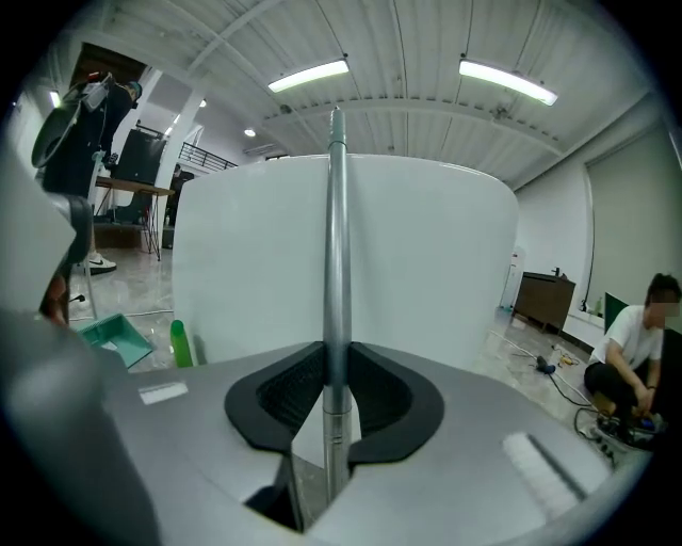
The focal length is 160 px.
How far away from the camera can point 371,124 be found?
236.8cm

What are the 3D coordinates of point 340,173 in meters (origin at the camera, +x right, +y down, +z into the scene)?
(0.000, -0.095, 0.144)

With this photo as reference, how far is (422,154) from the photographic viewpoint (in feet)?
9.341

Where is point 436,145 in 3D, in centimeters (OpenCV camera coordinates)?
(188.9, -247.2, 242.5)

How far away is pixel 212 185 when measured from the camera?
0.834ft

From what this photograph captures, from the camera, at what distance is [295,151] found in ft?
11.772

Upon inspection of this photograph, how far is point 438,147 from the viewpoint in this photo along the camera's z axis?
2459 millimetres

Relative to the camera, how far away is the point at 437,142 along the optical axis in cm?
232.2

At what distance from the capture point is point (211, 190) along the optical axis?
0.839 feet

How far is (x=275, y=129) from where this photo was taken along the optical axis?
2705 millimetres

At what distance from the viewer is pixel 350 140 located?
3.007 meters

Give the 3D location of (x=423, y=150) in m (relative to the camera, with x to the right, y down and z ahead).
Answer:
(1.760, -2.545, 2.732)
